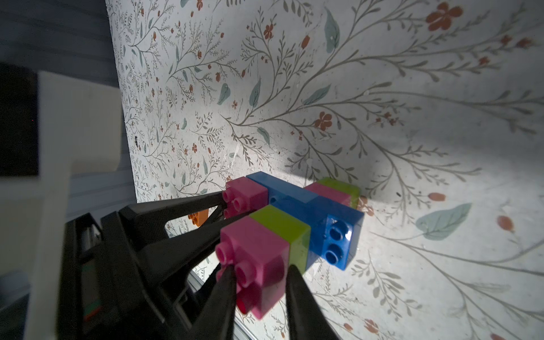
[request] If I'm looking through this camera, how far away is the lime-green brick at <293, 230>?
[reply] Approx. 10 centimeters.
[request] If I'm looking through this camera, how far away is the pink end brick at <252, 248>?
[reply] Approx. 9 centimeters.
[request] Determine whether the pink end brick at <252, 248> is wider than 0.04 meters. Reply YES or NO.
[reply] NO.
